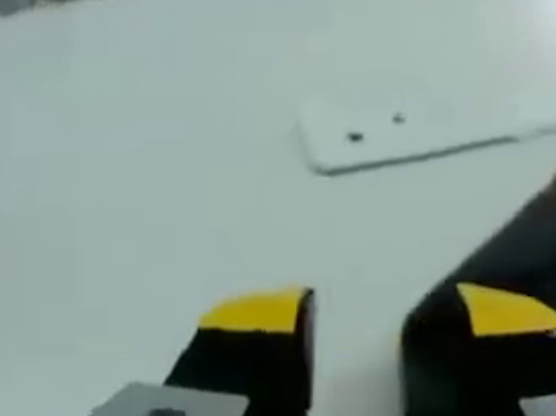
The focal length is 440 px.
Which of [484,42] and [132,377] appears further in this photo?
[484,42]

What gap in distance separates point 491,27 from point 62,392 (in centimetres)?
48.1

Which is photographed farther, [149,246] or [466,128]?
[466,128]

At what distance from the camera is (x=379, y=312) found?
17.1 centimetres

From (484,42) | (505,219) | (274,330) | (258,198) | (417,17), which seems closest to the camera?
(274,330)

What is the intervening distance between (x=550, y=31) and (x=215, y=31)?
0.380m

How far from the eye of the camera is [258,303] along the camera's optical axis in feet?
0.354

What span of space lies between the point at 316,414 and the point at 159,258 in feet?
0.347

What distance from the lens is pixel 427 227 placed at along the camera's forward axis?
20.2 cm

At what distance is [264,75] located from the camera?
13.89 inches

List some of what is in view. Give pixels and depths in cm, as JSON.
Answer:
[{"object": "flat white rectangular panel", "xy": [476, 122], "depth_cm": 26.2}]

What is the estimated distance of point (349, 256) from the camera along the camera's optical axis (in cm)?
19.6

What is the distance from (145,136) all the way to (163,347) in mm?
170

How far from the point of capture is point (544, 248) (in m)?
0.167

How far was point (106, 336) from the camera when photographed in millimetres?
175

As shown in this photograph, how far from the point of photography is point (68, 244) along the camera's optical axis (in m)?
0.220

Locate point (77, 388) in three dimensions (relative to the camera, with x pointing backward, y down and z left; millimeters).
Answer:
(-156, 77, 85)

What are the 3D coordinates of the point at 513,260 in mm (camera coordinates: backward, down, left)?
(-165, 26, -97)
